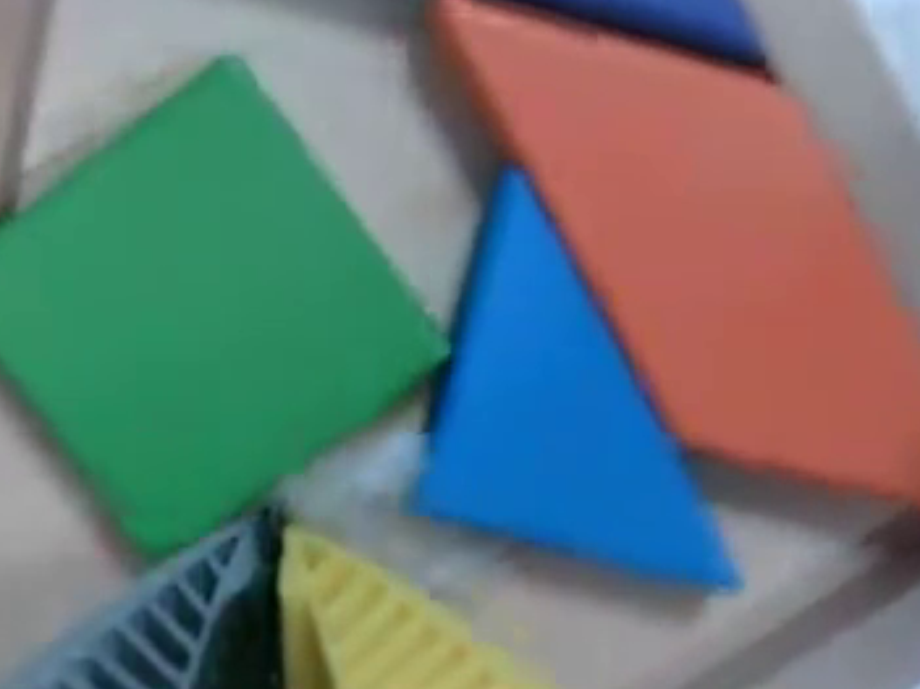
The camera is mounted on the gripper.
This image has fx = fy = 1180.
Between the orange parallelogram at (714,258) and the square wooden tray at (910,242), what's the distance? Answer in cm. -> about 2.0 cm
The light blue small triangle at (556,404) to the green square at (192,299), how far? Answer in cm. -> about 3.7 cm
Tell me if the green square at (192,299) would slide into a 2 cm opening without touching the sides. -> no
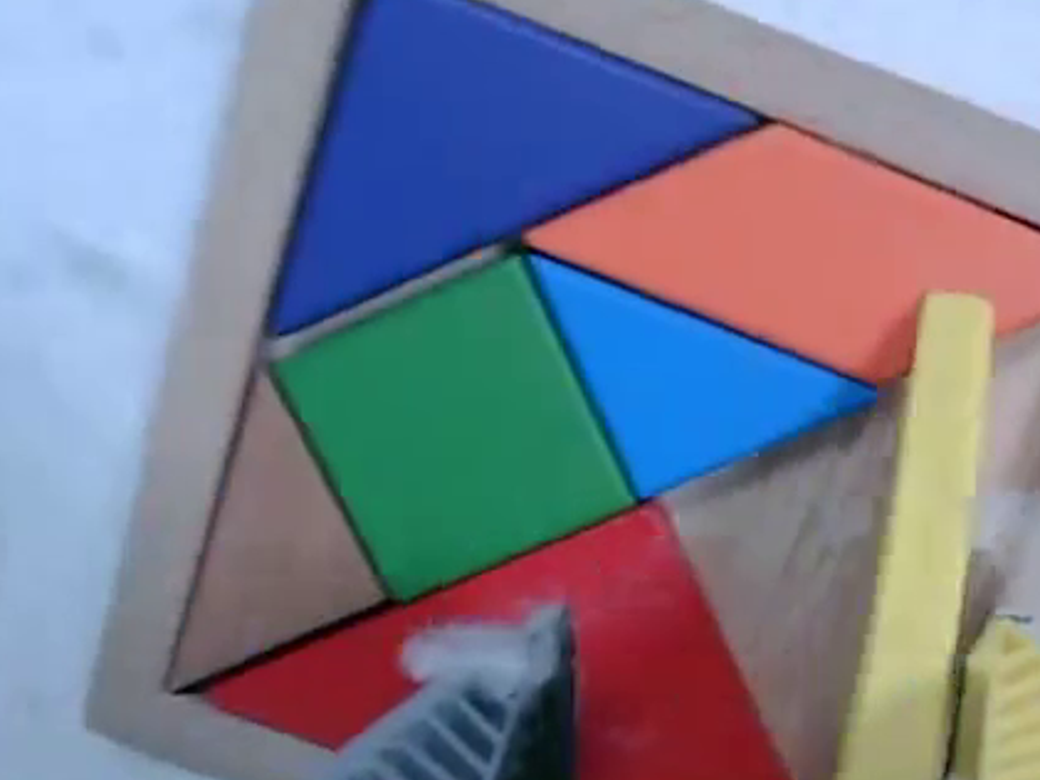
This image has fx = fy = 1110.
Between the green square at (455,420) and the orange parallelogram at (813,235), what's the distance? Answer in cm. -> about 5.3 cm
The red triangle at (641,717) to the dark blue triangle at (470,124), how far? Answer in cm. -> about 8.4 cm
